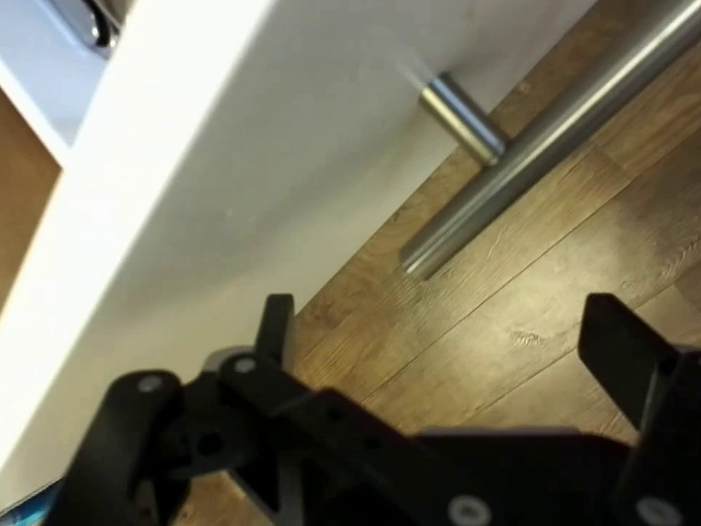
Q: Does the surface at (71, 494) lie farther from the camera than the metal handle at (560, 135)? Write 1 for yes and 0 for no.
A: 0
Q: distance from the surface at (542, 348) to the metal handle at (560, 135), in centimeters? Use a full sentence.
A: The segment joining the surface at (542, 348) and the metal handle at (560, 135) has a length of 98.7 centimeters.
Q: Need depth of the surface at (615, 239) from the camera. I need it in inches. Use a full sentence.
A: The estimated depth of the surface at (615, 239) from the camera is 36.9 inches.
